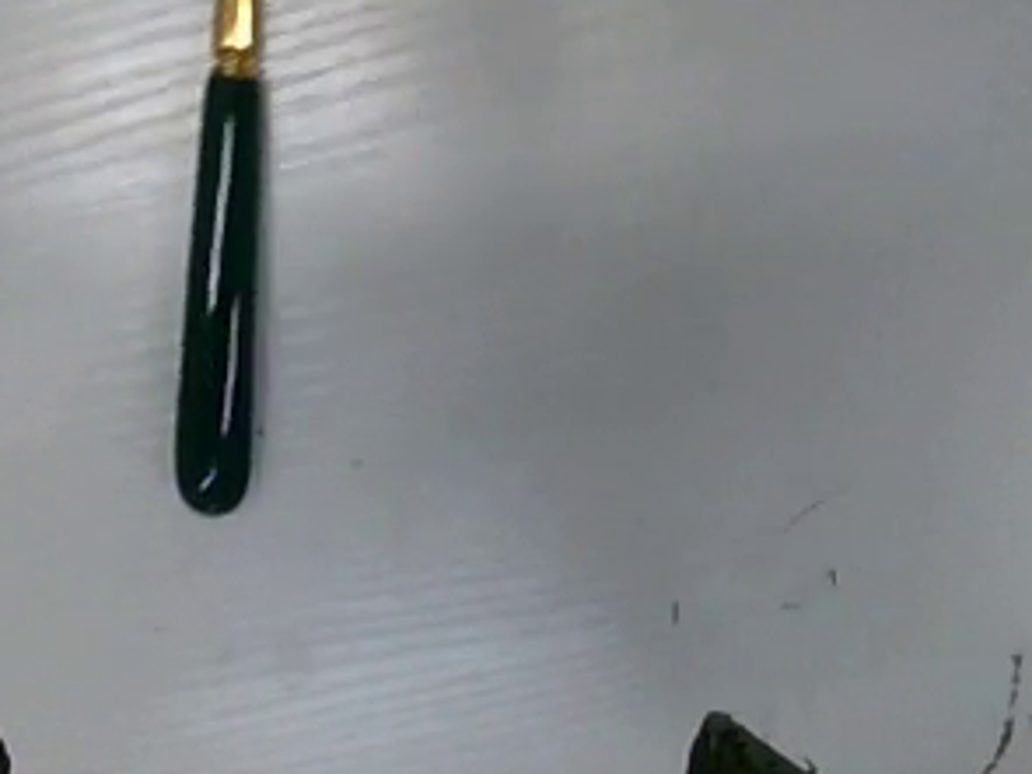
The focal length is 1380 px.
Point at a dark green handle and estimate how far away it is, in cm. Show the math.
Location: (218, 397)
Opposite edges: (209, 513), (238, 80)
Size in pixels = √((238 - 209)² + (513 - 80)²) = 434 px
Physical size ≈ 8.1 cm
Distance from the camera = focal length × physical size / size in pixels = 1380 × 8.1 / 434 = 25.8 cm
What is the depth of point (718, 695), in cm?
29.0
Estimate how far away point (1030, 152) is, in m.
0.25
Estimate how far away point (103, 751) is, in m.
0.30
